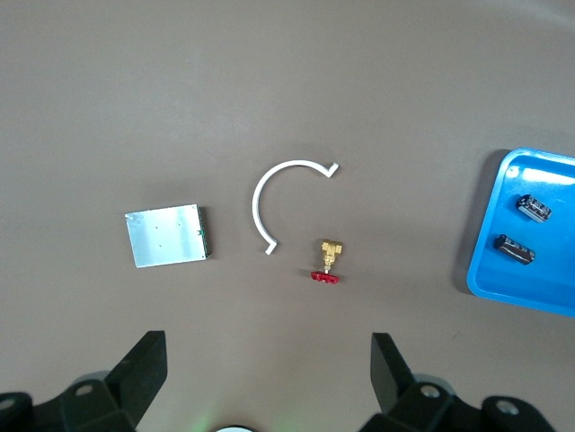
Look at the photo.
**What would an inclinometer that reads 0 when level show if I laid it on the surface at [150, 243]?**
1 deg

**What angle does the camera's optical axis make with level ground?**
81 deg

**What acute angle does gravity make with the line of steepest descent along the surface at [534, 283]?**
89 deg

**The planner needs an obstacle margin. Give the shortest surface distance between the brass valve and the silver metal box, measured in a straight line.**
20.2 centimeters

